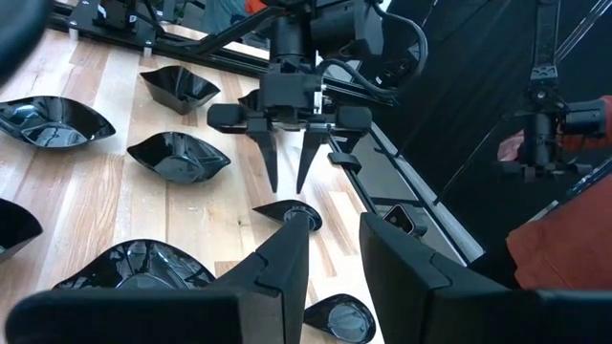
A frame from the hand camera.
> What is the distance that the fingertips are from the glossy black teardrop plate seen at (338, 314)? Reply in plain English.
Close to 0.221 meters.
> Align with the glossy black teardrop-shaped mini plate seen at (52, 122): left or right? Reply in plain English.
Left, judging by the image.
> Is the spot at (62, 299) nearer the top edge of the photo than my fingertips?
No.
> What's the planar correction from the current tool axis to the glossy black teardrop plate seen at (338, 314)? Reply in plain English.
Move 0.019 meters to the right and 0.173 meters down.
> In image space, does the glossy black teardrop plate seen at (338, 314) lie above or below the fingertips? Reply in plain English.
In the camera image, the glossy black teardrop plate seen at (338, 314) is below the fingertips.
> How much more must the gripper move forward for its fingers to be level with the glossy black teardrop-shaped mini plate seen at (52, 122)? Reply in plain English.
0.235 meters more.
